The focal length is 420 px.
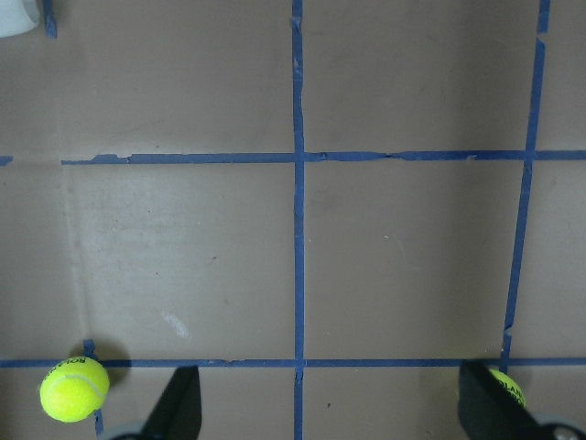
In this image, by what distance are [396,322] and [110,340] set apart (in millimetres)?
331

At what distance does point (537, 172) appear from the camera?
441 millimetres

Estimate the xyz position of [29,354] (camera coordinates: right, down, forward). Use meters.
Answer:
(-0.316, 0.161, 0.495)

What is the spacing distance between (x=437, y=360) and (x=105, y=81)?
1.547 feet

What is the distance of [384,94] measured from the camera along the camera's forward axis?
425 millimetres

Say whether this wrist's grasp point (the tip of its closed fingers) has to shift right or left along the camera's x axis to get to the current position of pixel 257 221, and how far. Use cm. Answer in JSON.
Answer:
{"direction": "left", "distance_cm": 5.5}

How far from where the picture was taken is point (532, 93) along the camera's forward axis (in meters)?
0.423

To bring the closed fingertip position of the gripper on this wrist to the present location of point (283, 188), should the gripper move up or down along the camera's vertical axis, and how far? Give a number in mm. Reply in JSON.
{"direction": "up", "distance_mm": 90}

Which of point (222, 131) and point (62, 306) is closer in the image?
point (222, 131)

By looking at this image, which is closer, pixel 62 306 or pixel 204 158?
pixel 204 158

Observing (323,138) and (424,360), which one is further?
(424,360)

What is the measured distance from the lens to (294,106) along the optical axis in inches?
16.87

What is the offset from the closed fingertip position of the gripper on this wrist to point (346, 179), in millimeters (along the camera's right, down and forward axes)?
(40, -100, 285)

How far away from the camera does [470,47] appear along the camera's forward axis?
41.4 cm

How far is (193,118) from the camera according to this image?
0.432m

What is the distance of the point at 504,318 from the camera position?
0.479 metres

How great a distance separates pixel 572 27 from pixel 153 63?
1.355 ft

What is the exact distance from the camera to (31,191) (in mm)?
451

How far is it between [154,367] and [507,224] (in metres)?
0.431

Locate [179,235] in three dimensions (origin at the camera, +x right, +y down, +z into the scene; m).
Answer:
(-0.130, 0.020, 0.460)

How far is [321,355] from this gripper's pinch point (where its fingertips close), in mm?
346

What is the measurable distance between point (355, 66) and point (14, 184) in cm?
37.9

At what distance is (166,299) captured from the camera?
0.477 meters

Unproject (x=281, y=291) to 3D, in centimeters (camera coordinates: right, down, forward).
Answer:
(-1.9, 8.4, 47.4)

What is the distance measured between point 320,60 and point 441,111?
133mm
